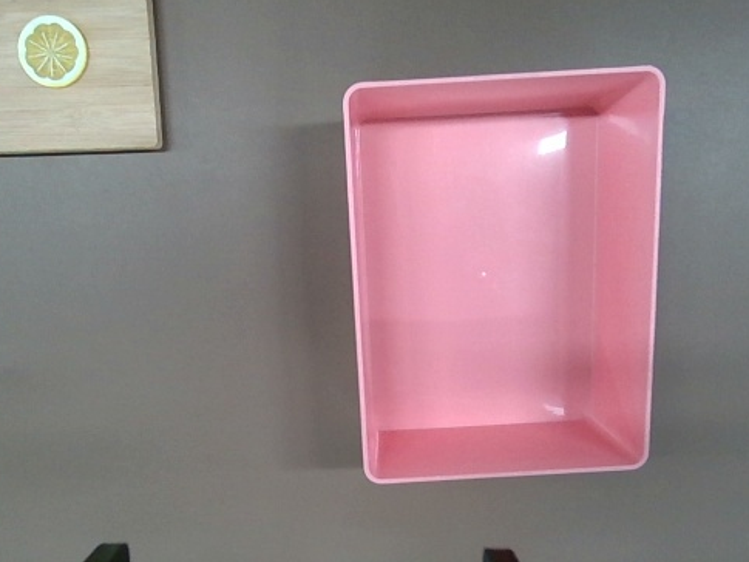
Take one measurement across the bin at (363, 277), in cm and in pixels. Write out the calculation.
Real span ~ 32.1 cm
Edge pixels: (502, 76), (525, 474)
Span in the image = sqrt((525 - 502)**2 + (474 - 76)**2) = 399 px
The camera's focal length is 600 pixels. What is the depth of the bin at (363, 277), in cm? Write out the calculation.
Distance = focal length * real span / span in the image = 600 * 32.1 / 399 = 48.3 cm
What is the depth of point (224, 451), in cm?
60.8
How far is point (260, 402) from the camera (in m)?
0.597
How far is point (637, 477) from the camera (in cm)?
61.2
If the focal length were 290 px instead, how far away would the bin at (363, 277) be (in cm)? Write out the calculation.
Distance = focal length * real span / span in the image = 290 * 32.1 / 399 = 23.3 cm
